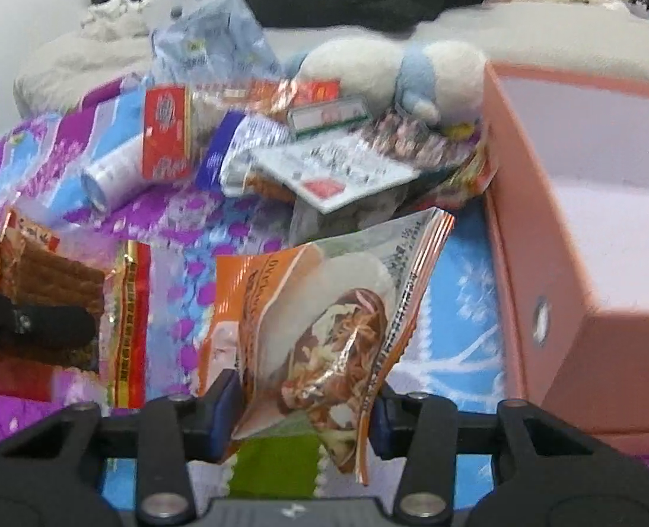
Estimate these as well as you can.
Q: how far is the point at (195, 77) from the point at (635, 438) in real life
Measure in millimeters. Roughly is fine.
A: 552
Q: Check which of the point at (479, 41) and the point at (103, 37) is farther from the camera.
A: point at (103, 37)
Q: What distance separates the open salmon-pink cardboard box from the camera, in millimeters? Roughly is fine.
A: 134
